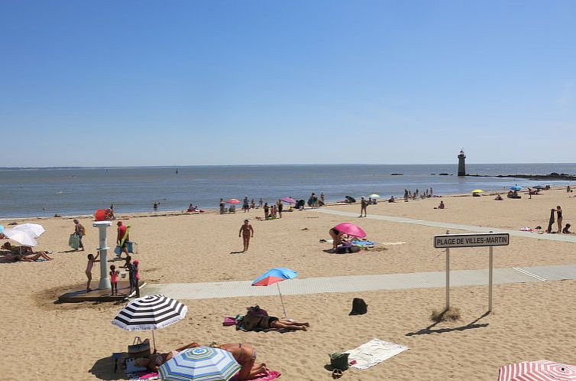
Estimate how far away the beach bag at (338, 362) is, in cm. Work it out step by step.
Edge pixels: (329, 361), (349, 361)
Physical size: about 29.4 cm
Apparent size = 349 - 329 = 20 px
Focal length: about 450 px
Distance = focal length * physical size / apparent size = 450 * 29.4 / 20 = 661.5 cm
